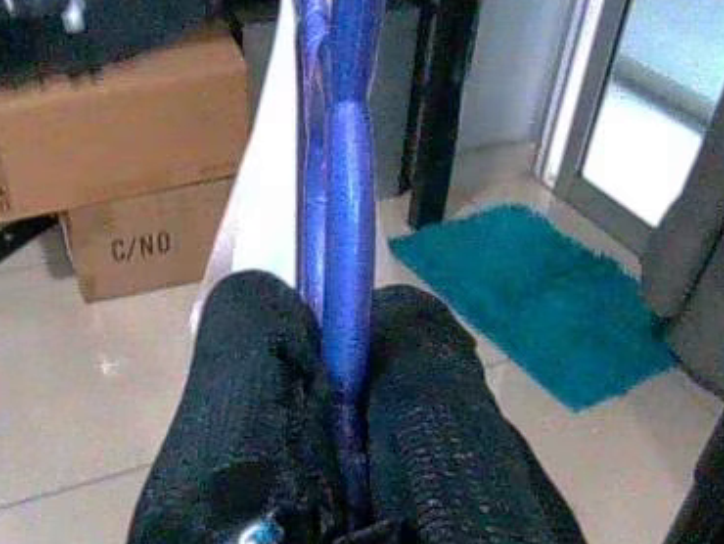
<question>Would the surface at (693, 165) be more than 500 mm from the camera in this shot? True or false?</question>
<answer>true</answer>
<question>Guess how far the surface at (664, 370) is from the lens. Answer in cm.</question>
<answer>Roughly 125.8 cm from the viewpoint.</answer>
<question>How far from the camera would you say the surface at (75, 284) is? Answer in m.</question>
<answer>About 1.338 m from the camera.</answer>
